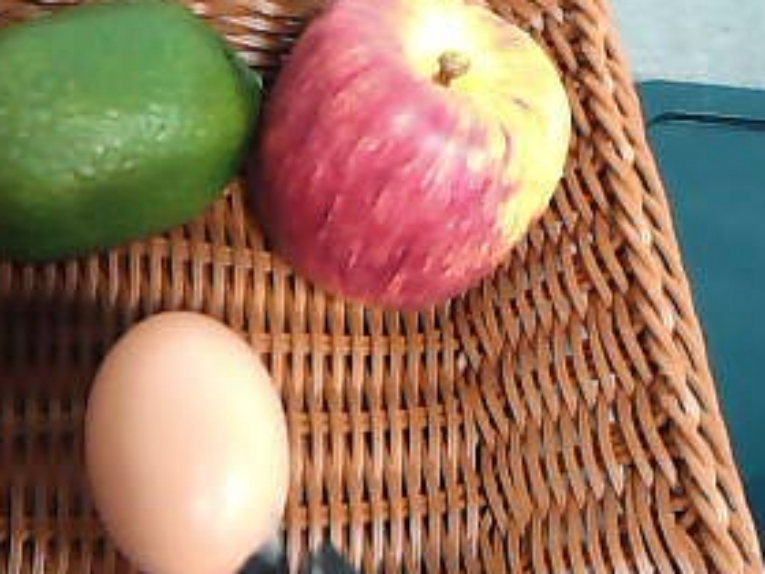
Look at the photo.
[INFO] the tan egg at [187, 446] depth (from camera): 9.9 inches
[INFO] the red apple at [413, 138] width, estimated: 2.7 inches
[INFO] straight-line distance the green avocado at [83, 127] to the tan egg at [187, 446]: 2.8 inches
